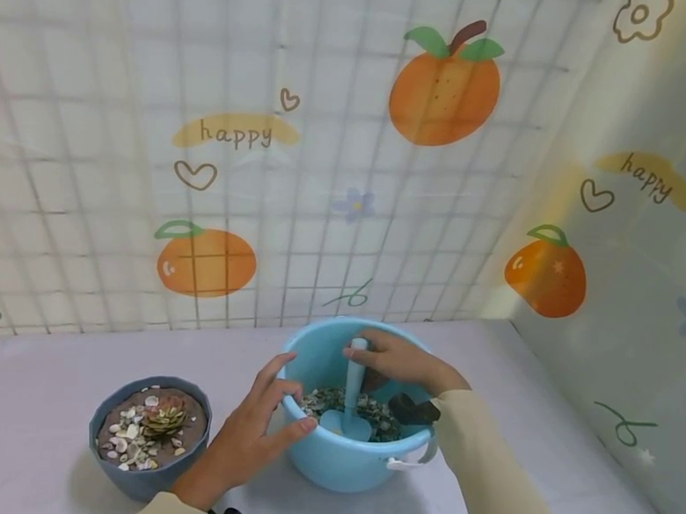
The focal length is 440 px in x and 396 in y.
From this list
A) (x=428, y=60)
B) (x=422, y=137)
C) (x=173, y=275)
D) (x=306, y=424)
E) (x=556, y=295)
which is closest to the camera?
(x=306, y=424)

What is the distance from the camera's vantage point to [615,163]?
25.90 inches

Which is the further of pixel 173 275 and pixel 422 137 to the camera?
pixel 173 275

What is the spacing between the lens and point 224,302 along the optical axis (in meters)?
0.774

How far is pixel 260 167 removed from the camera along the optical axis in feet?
1.963

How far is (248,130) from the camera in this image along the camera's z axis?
0.555 metres

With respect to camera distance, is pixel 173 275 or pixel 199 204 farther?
pixel 173 275

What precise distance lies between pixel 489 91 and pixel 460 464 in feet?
1.632

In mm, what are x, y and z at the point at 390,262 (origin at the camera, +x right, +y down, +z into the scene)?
(82, 10, 780)

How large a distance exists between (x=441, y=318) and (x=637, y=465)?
391 mm

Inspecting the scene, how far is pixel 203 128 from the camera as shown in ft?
1.775

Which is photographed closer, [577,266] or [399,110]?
[399,110]

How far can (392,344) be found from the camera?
55.1 cm

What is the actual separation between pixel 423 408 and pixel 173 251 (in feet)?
1.436

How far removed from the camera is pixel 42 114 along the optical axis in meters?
0.493

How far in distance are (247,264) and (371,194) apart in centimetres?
24.0

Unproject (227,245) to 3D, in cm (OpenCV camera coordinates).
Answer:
(-18.3, -2.0, 68.0)

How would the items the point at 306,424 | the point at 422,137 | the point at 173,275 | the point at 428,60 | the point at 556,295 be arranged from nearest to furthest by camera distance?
the point at 306,424
the point at 428,60
the point at 422,137
the point at 173,275
the point at 556,295

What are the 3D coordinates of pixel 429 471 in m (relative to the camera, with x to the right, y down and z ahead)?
(0.118, 0.327, 0.611)

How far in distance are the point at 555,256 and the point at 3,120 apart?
33.13 inches

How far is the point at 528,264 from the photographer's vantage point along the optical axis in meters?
0.823

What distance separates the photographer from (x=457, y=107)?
0.591 metres

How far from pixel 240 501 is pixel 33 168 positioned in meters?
0.543
